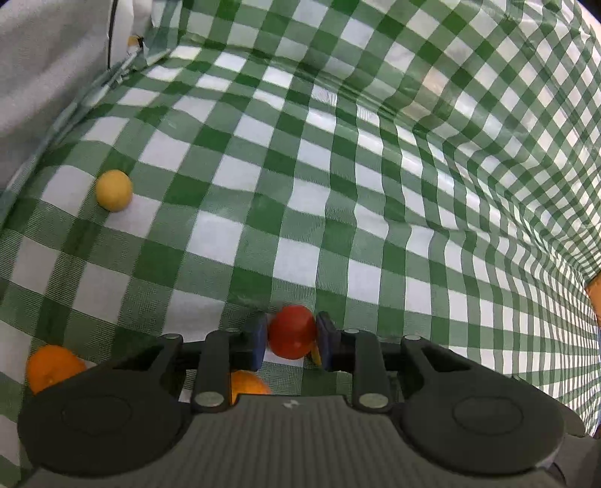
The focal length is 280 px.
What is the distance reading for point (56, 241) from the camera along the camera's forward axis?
0.440ft

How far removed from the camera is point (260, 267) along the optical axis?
0.191 m

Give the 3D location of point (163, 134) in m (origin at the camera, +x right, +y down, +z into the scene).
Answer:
(-0.106, -0.095, 0.196)

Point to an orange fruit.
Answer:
(52, 368)

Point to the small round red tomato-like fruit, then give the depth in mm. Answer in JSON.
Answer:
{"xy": [292, 331], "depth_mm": 147}

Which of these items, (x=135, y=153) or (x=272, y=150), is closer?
(x=135, y=153)

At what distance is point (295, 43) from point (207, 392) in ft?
1.156

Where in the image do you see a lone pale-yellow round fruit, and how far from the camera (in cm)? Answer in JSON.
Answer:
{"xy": [113, 190], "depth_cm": 15.0}

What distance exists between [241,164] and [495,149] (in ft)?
1.349

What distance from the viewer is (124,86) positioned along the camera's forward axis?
0.205 m

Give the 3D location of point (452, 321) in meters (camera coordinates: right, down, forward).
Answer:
(0.161, 0.072, 0.245)

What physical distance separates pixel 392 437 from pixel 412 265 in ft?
0.746

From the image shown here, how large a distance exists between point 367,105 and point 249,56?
0.547 feet

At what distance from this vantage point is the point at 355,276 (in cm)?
22.2

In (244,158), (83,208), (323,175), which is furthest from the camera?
(323,175)

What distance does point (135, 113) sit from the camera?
18.7cm

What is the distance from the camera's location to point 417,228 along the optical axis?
268 mm

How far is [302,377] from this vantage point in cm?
17.5

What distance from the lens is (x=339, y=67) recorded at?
0.291 m

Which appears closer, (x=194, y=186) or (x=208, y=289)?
(x=208, y=289)
